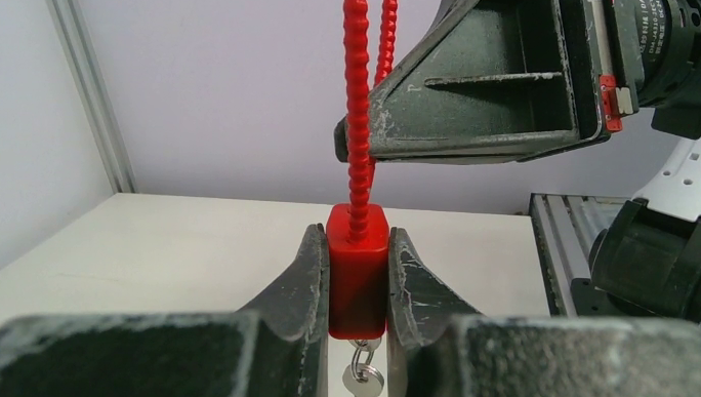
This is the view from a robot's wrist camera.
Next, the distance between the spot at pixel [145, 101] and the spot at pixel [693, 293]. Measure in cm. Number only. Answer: 76.9
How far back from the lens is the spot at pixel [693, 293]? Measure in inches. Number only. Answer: 12.0
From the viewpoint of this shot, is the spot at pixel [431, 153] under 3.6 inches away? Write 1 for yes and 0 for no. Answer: 0
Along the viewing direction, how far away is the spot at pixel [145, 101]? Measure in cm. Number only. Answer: 74.3
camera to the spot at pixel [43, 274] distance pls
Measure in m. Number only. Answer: 0.601
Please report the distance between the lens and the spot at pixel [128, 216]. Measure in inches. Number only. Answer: 28.5
